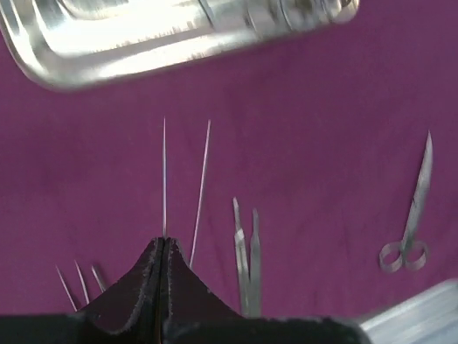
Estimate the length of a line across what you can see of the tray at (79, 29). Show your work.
Actual size ≈ 21.3 cm
Opposite edges: (2, 30), (310, 30)
Apparent size = 310 − 2 = 308 px
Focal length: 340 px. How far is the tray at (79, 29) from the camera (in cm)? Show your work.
Distance from the camera = focal length × actual size ÷ apparent size = 340 × 21.3 ÷ 308 = 23.5 cm
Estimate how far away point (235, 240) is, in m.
0.30
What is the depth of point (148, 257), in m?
0.12
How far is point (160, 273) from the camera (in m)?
0.10
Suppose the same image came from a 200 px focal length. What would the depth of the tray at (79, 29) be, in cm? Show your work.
Distance from the camera = focal length × actual size ÷ apparent size = 200 × 21.3 ÷ 308 = 13.8 cm
